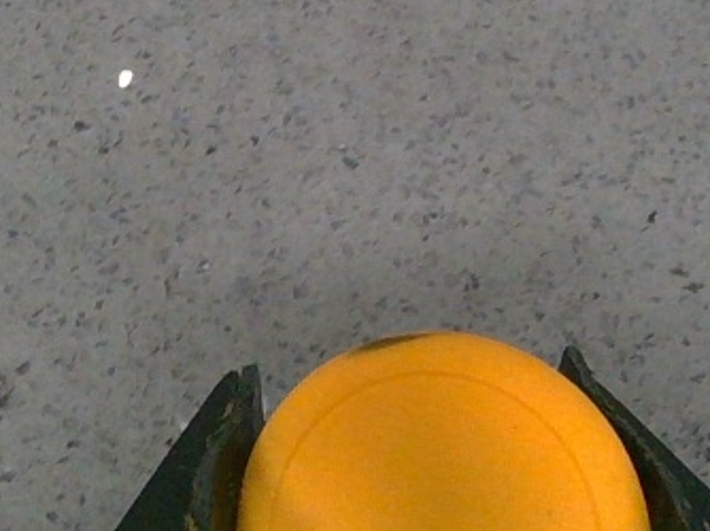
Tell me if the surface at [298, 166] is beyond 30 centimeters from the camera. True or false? False
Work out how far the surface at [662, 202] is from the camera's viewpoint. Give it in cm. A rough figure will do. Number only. 20
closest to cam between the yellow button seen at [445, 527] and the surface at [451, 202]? yellow button seen at [445, 527]
